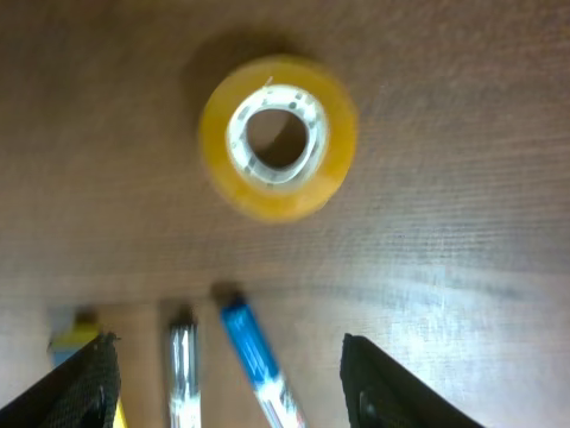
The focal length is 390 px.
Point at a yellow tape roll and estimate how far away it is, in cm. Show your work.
Position in the image: (282, 82)
Edges: (225, 198), (331, 75)
Size in the image = sqrt((331 - 225)**2 + (198 - 75)**2) = 162 px
Physical size ~ 5.7 cm
Distance from the camera = focal length * physical size / size in the image = 390 * 5.7 / 162 = 13.7 cm
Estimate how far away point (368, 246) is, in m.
0.167
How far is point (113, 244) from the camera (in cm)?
17.3
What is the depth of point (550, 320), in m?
0.173
